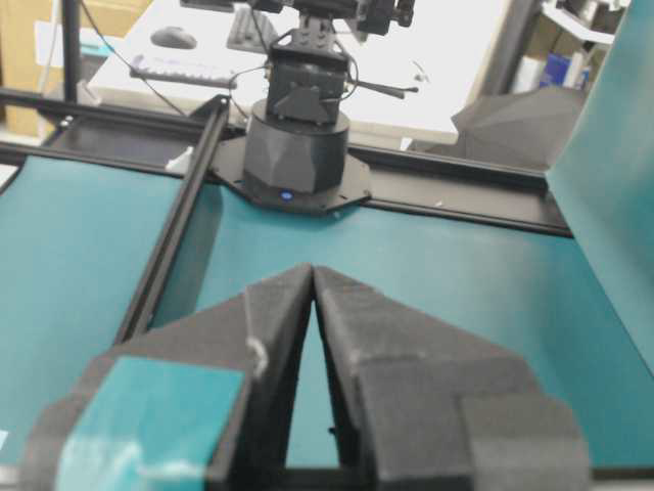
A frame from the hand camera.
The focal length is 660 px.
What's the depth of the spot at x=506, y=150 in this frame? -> 189.8 centimetres
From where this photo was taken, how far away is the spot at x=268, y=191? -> 78.6 centimetres
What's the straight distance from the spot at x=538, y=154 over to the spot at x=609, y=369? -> 134.1 centimetres
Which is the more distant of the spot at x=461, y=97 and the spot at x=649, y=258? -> the spot at x=461, y=97
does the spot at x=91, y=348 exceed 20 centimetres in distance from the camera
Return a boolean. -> true
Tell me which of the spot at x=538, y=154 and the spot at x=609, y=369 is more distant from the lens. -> the spot at x=538, y=154
